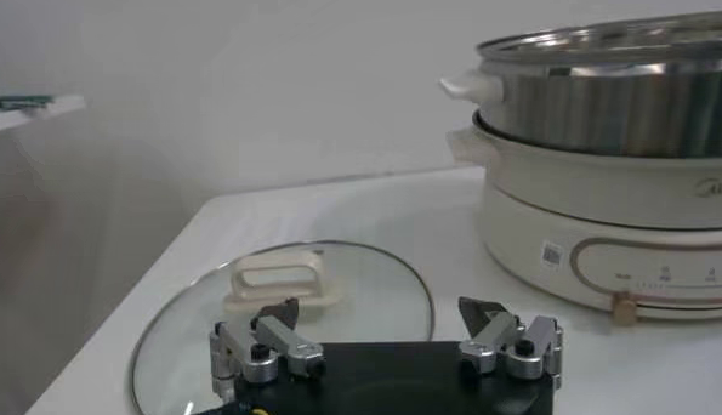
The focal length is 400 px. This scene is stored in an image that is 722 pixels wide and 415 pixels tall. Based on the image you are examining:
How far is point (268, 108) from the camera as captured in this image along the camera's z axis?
0.666m

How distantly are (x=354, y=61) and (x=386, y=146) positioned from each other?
5.87 inches

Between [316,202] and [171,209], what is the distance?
29.3 cm

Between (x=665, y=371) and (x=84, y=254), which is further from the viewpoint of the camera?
(x=84, y=254)

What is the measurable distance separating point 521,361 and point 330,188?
0.558m

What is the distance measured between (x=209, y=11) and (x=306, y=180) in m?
0.304

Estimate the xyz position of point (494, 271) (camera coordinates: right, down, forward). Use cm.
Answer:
(14.2, 6.8, 42.3)

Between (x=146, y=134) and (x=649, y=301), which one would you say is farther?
(x=146, y=134)

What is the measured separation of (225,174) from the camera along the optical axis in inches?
27.96

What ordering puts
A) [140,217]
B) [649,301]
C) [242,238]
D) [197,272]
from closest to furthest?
[649,301]
[197,272]
[242,238]
[140,217]

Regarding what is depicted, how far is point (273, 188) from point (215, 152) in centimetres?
11.8

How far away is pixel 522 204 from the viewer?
14.20 inches

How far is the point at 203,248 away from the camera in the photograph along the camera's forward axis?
0.545 metres

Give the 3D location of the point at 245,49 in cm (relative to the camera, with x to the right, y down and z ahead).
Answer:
(-18.2, -24.9, 62.7)

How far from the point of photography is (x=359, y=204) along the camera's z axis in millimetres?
615

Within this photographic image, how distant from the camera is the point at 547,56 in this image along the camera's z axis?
0.951 feet

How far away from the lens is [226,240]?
560 millimetres

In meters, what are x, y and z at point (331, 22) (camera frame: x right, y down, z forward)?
(-0.045, -0.284, 0.613)

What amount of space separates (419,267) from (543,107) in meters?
0.214

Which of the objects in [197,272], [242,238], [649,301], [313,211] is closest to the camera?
[649,301]

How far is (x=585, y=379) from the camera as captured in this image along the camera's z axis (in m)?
0.292

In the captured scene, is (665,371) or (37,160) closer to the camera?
(665,371)

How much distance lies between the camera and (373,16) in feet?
2.003
